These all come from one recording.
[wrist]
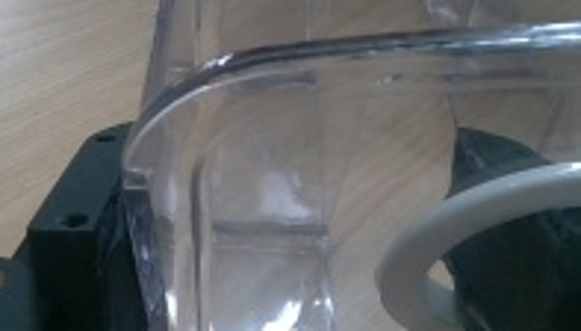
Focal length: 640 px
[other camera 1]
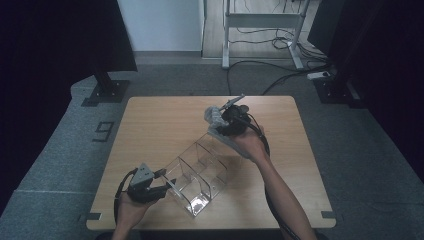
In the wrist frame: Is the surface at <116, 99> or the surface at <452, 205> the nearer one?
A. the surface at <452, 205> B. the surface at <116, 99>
A

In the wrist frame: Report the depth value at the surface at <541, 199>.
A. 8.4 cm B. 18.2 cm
A

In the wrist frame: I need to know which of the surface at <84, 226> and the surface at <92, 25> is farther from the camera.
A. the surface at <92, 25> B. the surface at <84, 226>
A

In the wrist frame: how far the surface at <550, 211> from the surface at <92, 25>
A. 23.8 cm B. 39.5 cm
A

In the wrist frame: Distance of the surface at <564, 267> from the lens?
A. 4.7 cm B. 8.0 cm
B

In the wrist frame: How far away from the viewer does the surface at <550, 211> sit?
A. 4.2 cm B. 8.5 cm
B

